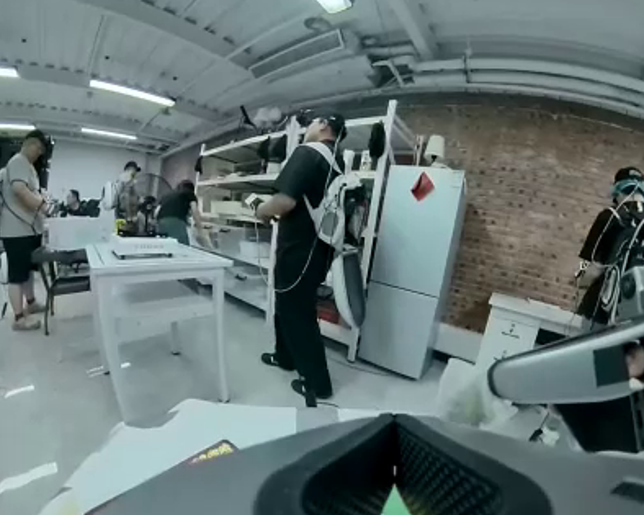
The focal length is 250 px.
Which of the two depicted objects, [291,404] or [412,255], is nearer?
[291,404]

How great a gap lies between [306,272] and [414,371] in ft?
3.500

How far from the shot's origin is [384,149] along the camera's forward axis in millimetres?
1656

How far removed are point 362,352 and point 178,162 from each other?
5.922 meters

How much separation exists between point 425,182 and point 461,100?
3.919ft

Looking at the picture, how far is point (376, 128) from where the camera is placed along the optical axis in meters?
1.640

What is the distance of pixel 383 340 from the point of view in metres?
1.710

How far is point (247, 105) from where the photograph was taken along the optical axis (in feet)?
12.623

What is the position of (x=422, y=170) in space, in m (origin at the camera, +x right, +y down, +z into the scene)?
(0.640, -0.598, 1.530)

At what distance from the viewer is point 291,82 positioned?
2.614 meters

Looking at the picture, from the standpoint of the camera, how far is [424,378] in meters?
1.628

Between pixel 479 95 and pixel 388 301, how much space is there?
2049mm

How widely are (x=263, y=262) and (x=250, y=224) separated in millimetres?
635

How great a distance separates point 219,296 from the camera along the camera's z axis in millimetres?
1187

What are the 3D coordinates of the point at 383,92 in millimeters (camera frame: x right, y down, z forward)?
(545, -1737, 2328)

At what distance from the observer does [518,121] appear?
5.169 feet

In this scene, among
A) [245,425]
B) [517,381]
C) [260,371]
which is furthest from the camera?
[260,371]

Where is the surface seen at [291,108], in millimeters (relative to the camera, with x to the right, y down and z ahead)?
(-459, -1941, 3139)

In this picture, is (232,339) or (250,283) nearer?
(232,339)

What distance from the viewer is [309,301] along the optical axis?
1.339 m

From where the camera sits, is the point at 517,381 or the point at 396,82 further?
the point at 396,82

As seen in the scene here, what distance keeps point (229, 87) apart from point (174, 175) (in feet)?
10.065

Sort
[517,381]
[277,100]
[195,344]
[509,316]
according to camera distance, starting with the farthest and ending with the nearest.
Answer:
1. [277,100]
2. [195,344]
3. [509,316]
4. [517,381]
